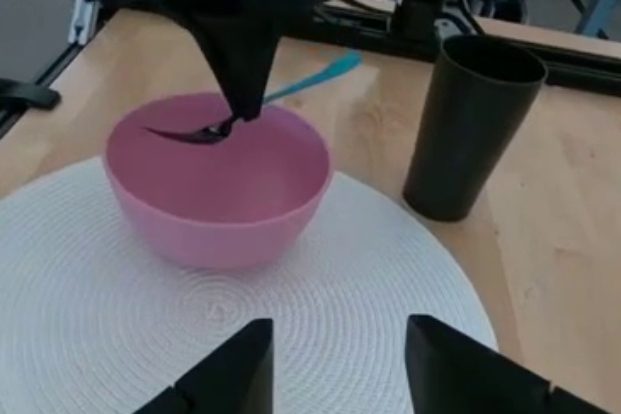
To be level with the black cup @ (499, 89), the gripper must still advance 11.0 inches.
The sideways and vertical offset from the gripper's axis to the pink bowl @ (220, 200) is 2.3 inches to the left and 2.4 inches down.
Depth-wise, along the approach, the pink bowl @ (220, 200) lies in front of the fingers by 12.1 inches.
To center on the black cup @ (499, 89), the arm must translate right.
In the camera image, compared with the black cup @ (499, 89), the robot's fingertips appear lower.
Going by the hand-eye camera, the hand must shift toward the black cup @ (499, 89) up.
